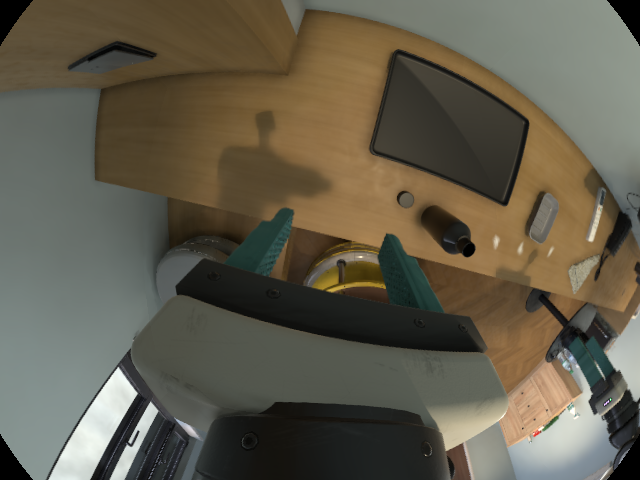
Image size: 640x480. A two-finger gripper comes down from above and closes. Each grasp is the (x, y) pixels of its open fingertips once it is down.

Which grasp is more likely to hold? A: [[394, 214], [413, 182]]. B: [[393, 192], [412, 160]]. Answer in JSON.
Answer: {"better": "A", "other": "slips"}

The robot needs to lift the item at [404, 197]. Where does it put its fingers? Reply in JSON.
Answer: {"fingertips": [[396, 208], [412, 188]]}

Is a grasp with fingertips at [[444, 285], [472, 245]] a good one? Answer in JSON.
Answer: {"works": false, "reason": "misses"}

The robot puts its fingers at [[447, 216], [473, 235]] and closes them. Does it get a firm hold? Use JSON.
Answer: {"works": false, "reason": "slips"}

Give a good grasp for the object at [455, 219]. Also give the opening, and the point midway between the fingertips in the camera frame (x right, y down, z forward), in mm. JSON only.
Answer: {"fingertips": [[442, 261], [472, 217]], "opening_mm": 82, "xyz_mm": [211, 0, 301]}

